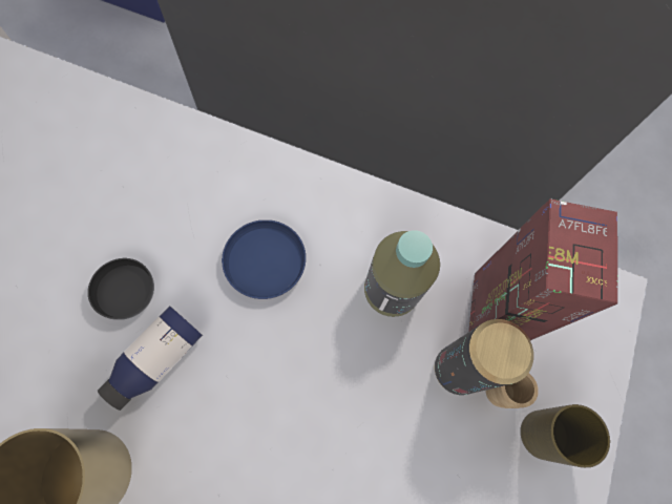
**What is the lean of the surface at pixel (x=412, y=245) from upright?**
90 degrees

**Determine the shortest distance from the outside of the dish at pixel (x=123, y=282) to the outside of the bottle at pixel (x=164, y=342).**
24 mm

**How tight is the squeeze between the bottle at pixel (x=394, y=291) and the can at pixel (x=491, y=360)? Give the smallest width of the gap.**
53 mm

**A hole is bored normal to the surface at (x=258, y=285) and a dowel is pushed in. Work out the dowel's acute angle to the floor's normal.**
0 degrees

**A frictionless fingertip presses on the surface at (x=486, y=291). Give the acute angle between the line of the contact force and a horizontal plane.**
0 degrees

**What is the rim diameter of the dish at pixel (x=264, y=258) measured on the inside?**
90 mm

